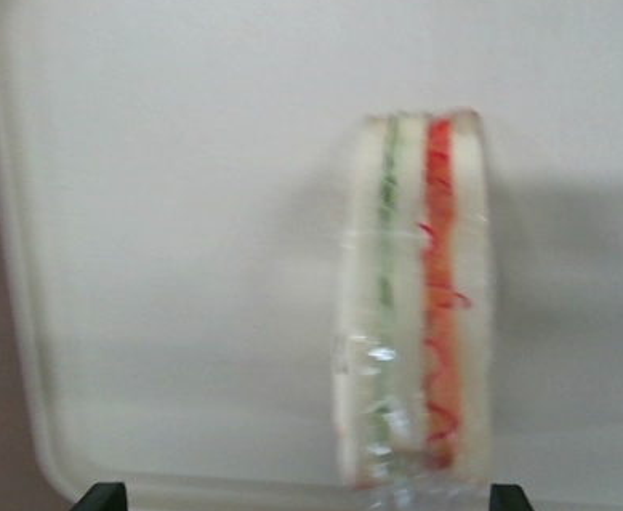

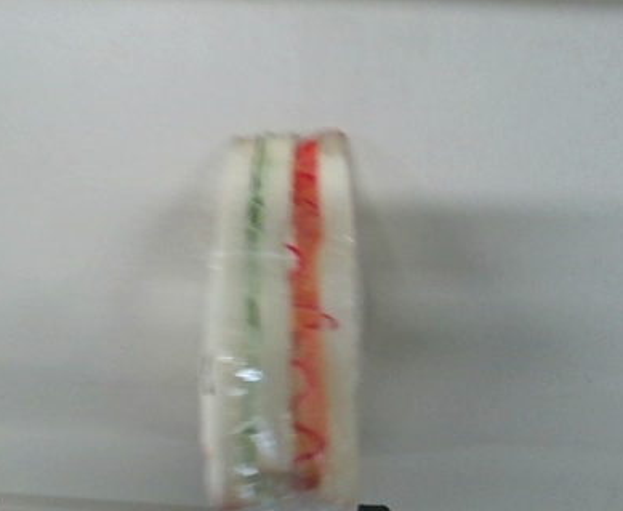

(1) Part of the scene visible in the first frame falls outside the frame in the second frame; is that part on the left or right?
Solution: left
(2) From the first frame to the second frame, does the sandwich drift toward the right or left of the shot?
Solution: left
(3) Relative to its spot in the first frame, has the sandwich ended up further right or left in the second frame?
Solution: left
